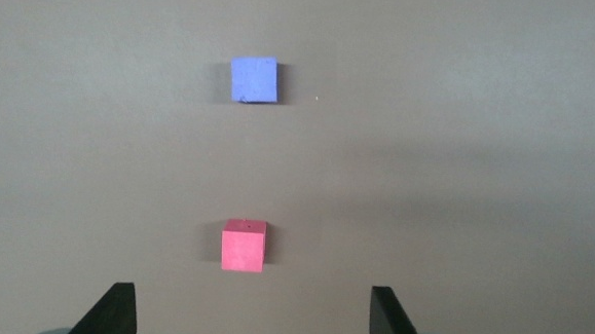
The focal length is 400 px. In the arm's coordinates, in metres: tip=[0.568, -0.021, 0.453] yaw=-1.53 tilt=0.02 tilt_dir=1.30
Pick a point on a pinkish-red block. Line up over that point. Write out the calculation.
Pinkish-red block: pixel (245, 235)
Going straight down, the gripper lands at: (278, 175)
Gap right in the image ≈ -0.048 m
Gap up in the image ≈ -0.080 m
Image right, in the arm's axes = (cos(yaw), sin(yaw)) = (cos(-1.53), sin(-1.53)) = (0.041, -0.999)
Image up, in the arm's axes = (-sin(yaw), cos(yaw)) = (0.999, 0.041)
Move = gap right × image right + gap up × image up = -0.048 × (0.041, -0.999) + (-0.080) × (0.999, 0.041) = (-0.082, 0.045) m
Target = tip + move = (0.568, -0.021) + (-0.082, 0.045) = (0.486, 0.024) m
Length of the move = √((-0.082)² + 0.045²) = 0.094 m
Lined up before moving (within 0.02 m)? 0.094 ≥ 0.02, so no
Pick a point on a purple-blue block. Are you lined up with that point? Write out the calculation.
Purple-blue block: pixel (253, 72)
Going straight down, the gripper lands at: (278, 175)
Gap right in the image ≈ -0.031 m
Gap up in the image ≈ 0.148 m
Image right, in the arm's axes = (cos(yaw), sin(yaw)) = (cos(-1.53), sin(-1.53)) = (0.041, -0.999)
Image up, in the arm's axes = (-sin(yaw), cos(yaw)) = (0.999, 0.041)
Move = gap right × image right + gap up × image up = -0.031 × (0.041, -0.999) + 0.148 × (0.999, 0.041) = (0.147, 0.037) m
Target = tip + move = (0.568, -0.021) + (0.147, 0.037) = (0.715, 0.016) m
Length of the move = √(0.147² + 0.037²) = 0.152 m
Lined up (within 0.02 m)? 0.152 ≥ 0.02, so no
